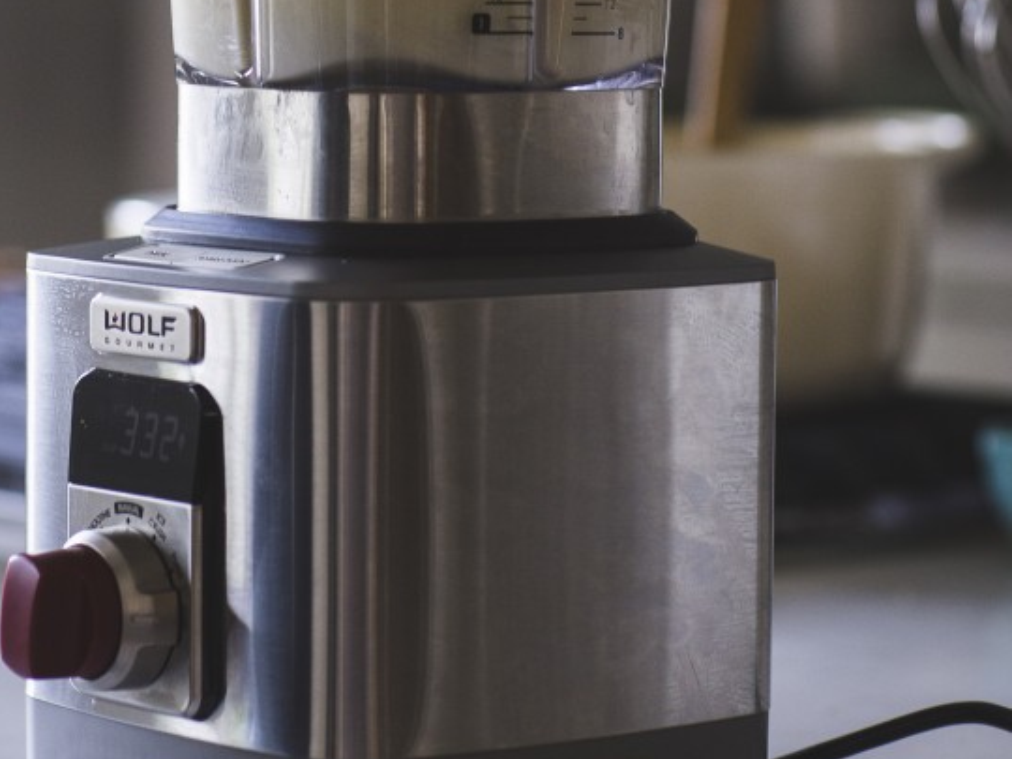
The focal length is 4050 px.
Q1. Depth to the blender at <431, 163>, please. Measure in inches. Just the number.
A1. 46.4

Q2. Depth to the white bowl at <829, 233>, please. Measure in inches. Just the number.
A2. 67.8

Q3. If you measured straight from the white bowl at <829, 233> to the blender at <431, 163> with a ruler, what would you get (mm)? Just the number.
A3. 572

